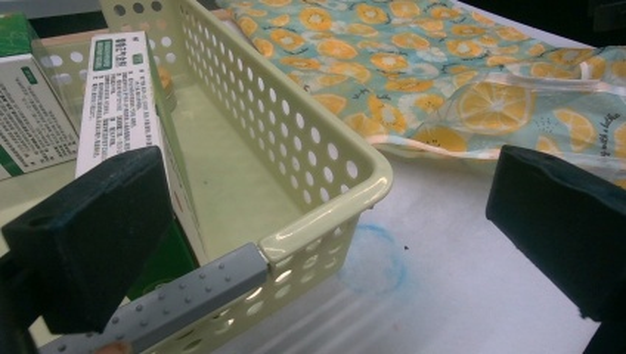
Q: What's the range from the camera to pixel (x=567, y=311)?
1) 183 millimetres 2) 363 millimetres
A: 1
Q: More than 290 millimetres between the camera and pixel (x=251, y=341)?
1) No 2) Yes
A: 1
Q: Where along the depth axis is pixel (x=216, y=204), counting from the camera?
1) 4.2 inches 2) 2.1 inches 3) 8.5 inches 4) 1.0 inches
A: 3
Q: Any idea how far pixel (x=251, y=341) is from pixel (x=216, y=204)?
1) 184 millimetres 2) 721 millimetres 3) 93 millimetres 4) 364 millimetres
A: 3
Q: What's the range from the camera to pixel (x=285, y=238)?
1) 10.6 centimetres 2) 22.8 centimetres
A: 1
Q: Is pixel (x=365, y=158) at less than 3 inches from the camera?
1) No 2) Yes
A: 1
